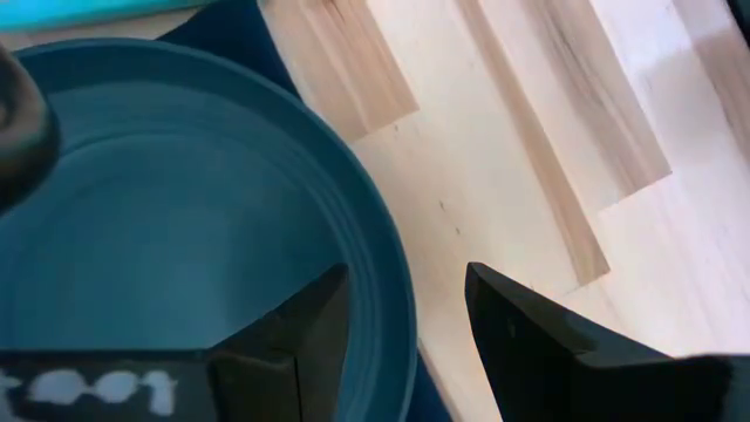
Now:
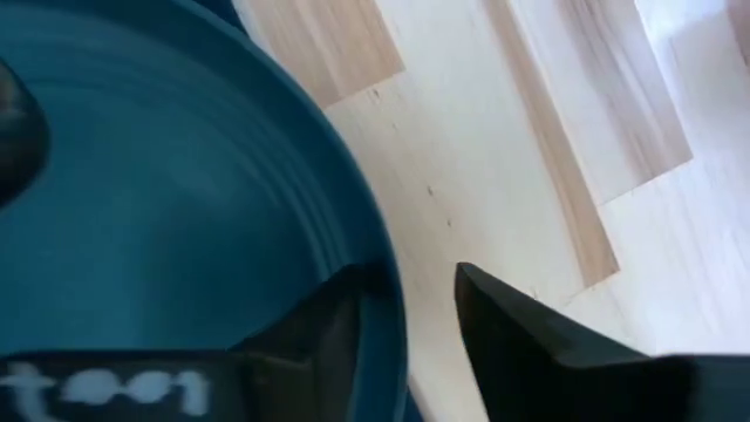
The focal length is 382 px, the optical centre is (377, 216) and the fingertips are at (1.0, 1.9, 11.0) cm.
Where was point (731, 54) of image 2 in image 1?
[701, 82]
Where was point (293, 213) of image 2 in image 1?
[326, 221]
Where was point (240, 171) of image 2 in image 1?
[283, 187]
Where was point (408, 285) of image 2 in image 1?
[424, 283]
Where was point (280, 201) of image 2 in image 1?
[315, 209]
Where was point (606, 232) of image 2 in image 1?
[596, 237]
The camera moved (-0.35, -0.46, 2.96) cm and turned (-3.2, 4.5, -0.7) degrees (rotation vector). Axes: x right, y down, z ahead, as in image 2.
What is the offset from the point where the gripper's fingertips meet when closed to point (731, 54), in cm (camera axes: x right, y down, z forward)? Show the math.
Match in image 1: (701, 82)
Lens distortion: small
Corrected for the turn = (701, 82) rotated by (3.2, -4.5, 0.7) degrees = (660, 70)
Shift in x = 660 − 731 = -71 px
Pixels from centre = 660 − 377 = 283 px
Depth = (focal length × move right − pixels from centre × move ahead) / shift = (382 × (-0.35) − 283 × 2.96) / (-71) = (-133.7 − 837.68) / (-71) = -971.38 / (-71) = 13.7 cm
Right of the camera ≈ 12.9 cm
Down from the camera ≈ -5.9 cm
Offset = (right, down, depth) − fingertips = (12.9, -5.9, 13.7) − (1.0, 1.9, 11.0) = (11.9, -7.8, 2.7) cm
Between the fingers? no
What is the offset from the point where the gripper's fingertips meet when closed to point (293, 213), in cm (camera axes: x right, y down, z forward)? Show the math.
Match in image 1: (326, 221)
Lens distortion: small, but the shift is too small to rely on once the turn is undone
Depth by eye ≈ 11.4 cm
Right of the camera = (x − centre x) × depth / focal length = (293 − 377) × 11.4 / 382 = -2.5 cm
Down from the camera = (y − centre y) × depth / focal length = (213 − 216) × 11.4 / 382 = -0.1 cm
Offset = (right, down, depth) − fingertips = (-2.5, -0.1, 11.4) − (1.0, 1.9, 11.0) = (-3.5, -2.0, 0.4) cm
Between the fingers? maybe
